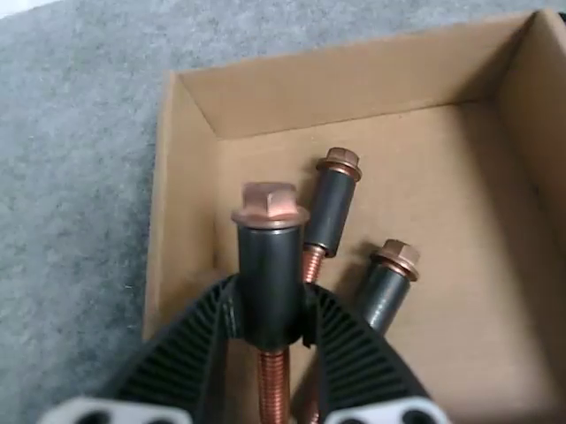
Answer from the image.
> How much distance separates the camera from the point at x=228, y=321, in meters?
Roughly 0.111 meters from the viewpoint.
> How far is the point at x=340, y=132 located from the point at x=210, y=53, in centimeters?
Estimated: 10.2 centimeters.
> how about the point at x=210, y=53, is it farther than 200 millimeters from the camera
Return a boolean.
True
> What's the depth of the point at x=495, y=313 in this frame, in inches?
It's 6.1 inches away.
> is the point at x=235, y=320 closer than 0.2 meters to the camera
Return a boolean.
True
